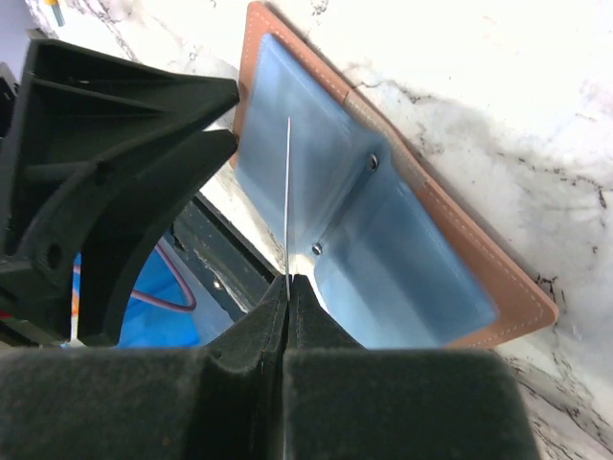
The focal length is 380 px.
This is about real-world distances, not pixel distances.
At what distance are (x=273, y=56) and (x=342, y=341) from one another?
0.388 ft

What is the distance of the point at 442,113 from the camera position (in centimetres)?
11.6

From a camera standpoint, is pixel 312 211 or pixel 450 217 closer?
pixel 450 217

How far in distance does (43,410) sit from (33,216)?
10.7 centimetres

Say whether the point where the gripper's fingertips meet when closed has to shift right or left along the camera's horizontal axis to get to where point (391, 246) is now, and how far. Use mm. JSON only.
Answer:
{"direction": "right", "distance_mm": 38}

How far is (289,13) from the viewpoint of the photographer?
5.70 inches

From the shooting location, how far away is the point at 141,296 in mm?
336

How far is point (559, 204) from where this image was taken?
10.3 centimetres

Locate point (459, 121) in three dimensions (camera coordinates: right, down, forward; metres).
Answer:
(0.045, -0.034, 0.113)

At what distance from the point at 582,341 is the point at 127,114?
0.595ft

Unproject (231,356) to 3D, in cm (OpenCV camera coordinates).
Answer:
(-1.5, 2.4, 7.2)

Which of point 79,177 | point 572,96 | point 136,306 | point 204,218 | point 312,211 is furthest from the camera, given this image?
point 136,306

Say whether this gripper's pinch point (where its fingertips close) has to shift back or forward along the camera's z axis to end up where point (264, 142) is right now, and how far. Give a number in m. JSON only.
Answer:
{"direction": "forward", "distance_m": 0.028}

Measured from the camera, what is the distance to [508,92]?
0.099 m

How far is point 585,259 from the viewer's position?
10.4cm

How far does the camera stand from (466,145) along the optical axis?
0.115 metres

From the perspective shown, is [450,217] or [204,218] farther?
[204,218]

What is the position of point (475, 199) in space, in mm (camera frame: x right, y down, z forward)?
(54, -10, 121)

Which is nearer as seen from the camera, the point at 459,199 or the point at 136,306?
the point at 459,199

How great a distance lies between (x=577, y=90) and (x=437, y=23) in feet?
0.134

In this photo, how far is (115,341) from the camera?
15.7 cm

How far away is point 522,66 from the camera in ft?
0.308

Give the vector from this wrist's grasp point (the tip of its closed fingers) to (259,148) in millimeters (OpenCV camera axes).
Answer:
(-18, -60, 34)

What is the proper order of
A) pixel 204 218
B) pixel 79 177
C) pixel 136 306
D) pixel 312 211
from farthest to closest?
pixel 136 306, pixel 204 218, pixel 312 211, pixel 79 177

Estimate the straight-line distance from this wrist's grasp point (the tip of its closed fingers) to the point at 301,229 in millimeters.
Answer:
39

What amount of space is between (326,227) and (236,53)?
9.6 cm

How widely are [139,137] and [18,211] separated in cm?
4.8
